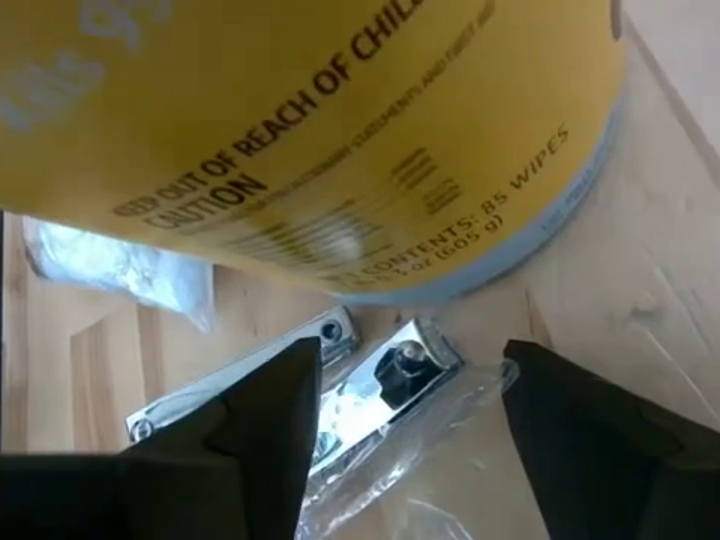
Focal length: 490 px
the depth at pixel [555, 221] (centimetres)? Looks like 10.0 centimetres.
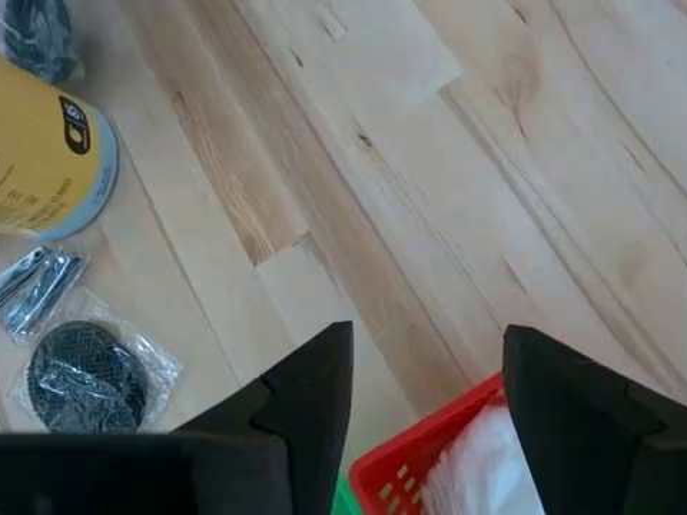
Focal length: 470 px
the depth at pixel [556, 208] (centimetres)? Looks like 24.8 centimetres.
